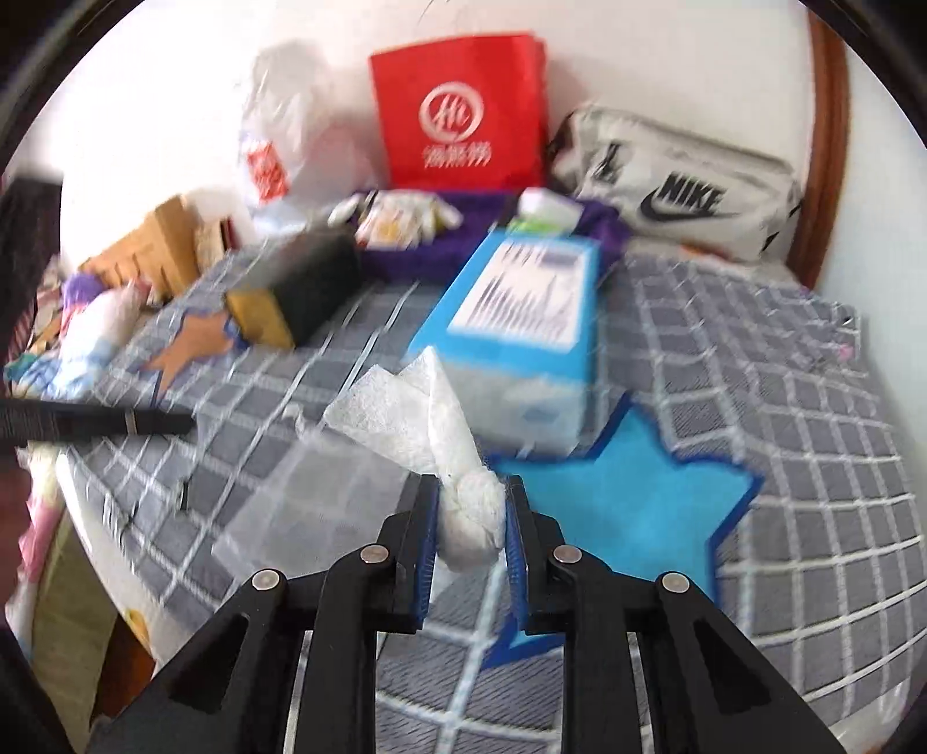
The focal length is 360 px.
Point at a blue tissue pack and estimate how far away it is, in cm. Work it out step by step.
Location: (510, 331)
Edges: (418, 331), (594, 347)
Size in the image = √((594 − 418)² + (347 − 331)²) = 177 px
Physical size ≈ 9.0 cm
Distance = focal length × physical size ÷ size in the image = 360 × 9.0 ÷ 177 = 18.3 cm
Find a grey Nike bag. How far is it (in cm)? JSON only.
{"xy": [683, 187], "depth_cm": 33.1}
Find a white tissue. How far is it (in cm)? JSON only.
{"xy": [407, 414], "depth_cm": 13.9}
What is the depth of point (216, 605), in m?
0.13
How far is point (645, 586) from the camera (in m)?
0.07
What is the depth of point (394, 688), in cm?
11.0
